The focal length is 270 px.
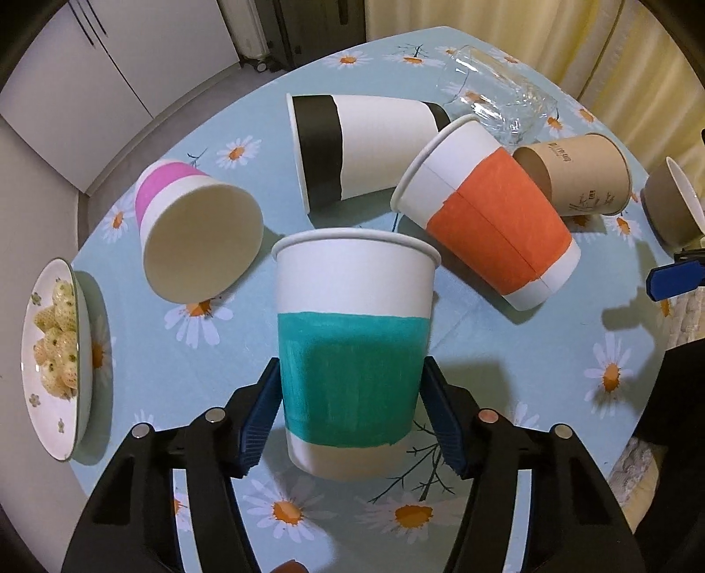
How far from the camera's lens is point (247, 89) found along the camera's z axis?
2.828 feet

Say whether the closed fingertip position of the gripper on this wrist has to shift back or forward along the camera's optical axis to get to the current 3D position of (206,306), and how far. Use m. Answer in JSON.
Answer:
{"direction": "forward", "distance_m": 0.030}

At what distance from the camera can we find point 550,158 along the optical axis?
11.9 cm

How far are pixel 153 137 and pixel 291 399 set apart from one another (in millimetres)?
1395

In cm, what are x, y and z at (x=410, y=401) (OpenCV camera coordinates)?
(2.2, 4.1, 9.8)

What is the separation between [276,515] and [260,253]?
0.560ft

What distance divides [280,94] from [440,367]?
0.28 m

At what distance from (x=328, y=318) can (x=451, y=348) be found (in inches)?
3.54

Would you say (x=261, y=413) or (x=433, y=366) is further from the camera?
(x=433, y=366)

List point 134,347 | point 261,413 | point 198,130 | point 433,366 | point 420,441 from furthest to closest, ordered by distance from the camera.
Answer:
point 198,130 → point 134,347 → point 420,441 → point 433,366 → point 261,413

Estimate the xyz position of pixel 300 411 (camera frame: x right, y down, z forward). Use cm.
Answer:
(-1.9, 4.2, 9.1)

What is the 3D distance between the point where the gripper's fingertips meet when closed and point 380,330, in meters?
0.05

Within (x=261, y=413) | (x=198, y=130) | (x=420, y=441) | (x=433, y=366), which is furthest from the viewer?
(x=198, y=130)

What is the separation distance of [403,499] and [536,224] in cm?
16.3

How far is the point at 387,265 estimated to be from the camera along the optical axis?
88mm

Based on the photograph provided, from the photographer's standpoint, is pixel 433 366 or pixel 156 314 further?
pixel 156 314

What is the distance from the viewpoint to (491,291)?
0.502 ft

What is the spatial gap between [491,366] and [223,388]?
0.16 metres

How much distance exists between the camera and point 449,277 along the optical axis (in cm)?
15.7

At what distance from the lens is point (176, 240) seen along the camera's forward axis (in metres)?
0.11

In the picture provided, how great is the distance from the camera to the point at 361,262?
0.284 ft

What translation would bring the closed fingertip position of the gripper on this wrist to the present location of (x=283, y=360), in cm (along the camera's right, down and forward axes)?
(-2.6, -1.0, -3.3)

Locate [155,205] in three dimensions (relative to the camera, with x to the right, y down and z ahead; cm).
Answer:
(-9.8, -4.4, 10.3)

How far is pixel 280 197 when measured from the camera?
179 mm

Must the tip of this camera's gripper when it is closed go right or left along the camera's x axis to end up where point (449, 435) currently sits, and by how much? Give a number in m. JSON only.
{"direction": "right", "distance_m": 0.031}

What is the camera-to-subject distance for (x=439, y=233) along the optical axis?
0.425 feet

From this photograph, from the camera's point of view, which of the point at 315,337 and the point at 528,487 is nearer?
the point at 315,337
